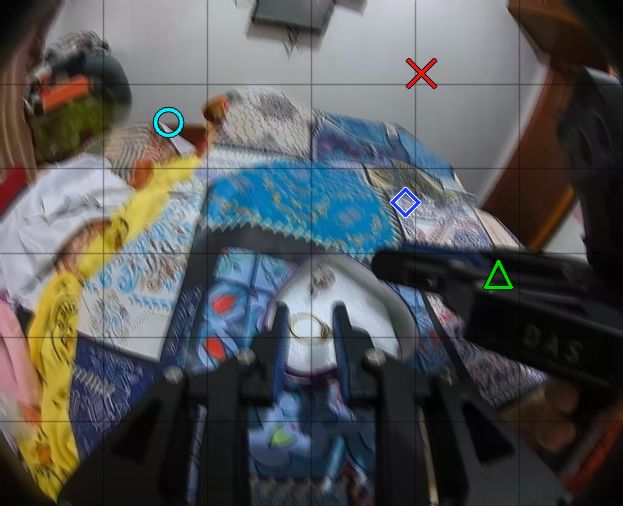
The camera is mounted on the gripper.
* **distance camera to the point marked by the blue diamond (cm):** 33.1
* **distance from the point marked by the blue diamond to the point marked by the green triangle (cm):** 28.0
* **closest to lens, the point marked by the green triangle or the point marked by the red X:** point marked by the green triangle
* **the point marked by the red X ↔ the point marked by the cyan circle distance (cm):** 163.7
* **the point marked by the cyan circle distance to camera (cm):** 113.8
